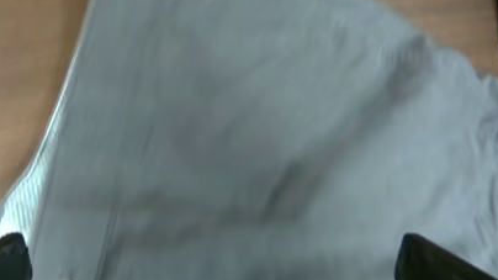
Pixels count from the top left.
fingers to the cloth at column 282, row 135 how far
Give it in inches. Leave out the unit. 7.9
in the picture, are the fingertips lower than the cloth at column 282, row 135 yes
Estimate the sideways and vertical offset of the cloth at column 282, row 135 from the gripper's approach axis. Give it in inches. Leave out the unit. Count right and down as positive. (1.9, 2.7)
